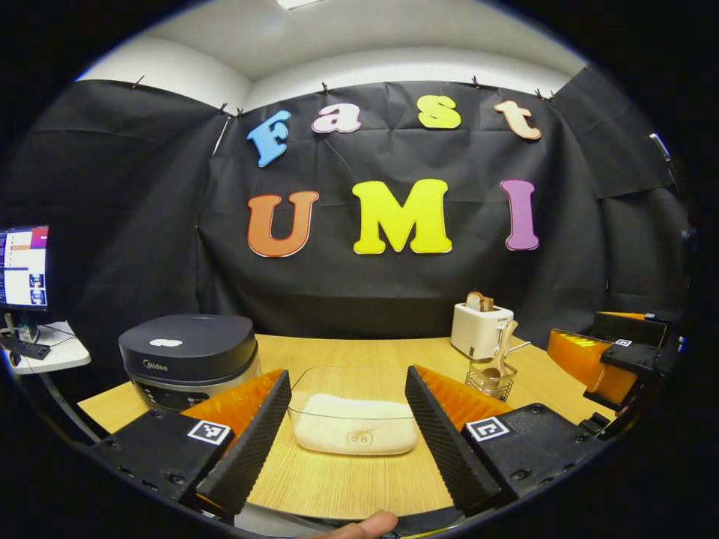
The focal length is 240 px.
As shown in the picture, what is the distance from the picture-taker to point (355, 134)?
0.874 m

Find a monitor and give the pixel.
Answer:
(16,268)

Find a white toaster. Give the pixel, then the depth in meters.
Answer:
(480, 329), 0.554 meters

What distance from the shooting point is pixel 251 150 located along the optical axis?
1.024m

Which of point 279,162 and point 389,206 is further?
point 279,162

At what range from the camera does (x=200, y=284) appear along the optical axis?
962 mm

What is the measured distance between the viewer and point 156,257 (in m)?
0.741

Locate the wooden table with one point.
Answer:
(338, 479)

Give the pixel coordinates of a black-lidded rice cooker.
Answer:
(188,360)

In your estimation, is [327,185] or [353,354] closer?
[353,354]

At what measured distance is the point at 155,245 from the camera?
2.421 ft

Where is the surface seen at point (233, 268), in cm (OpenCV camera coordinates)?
(-55.9, -0.7, 94.9)

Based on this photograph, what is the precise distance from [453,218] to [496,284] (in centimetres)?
31.2

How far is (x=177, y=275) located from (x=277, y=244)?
0.517m

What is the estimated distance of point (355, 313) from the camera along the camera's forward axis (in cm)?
86.9

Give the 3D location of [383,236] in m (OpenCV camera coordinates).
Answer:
(0.090, -0.136, 0.860)

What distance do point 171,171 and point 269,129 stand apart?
570 millimetres

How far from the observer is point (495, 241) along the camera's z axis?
2.440 feet

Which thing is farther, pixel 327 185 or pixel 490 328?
pixel 327 185

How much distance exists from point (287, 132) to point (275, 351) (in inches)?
44.47

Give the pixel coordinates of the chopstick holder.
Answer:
(490, 380)

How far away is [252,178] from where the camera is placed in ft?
3.328
